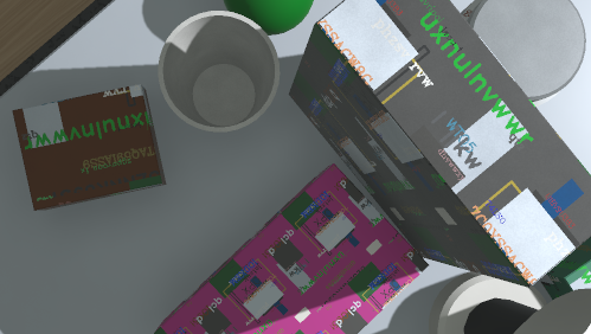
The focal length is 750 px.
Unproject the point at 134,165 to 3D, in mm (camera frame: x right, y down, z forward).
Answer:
(-114, -1, 528)

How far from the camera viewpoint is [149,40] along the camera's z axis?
1.844 feet

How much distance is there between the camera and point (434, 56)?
35.2 centimetres

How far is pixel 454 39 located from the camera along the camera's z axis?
35.3 cm

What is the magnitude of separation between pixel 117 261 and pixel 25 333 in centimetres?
8.7

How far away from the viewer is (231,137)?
56.2cm

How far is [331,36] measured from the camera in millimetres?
350

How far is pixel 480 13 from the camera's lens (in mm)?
425

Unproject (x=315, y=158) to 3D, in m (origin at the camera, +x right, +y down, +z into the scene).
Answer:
(0.015, -0.007, 0.565)

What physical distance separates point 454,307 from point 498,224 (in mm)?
196

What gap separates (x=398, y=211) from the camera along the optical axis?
1.677 ft

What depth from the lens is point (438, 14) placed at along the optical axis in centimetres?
35.4

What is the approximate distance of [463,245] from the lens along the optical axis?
0.409 metres

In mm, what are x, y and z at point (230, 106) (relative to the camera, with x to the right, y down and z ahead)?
(-49, -45, 559)
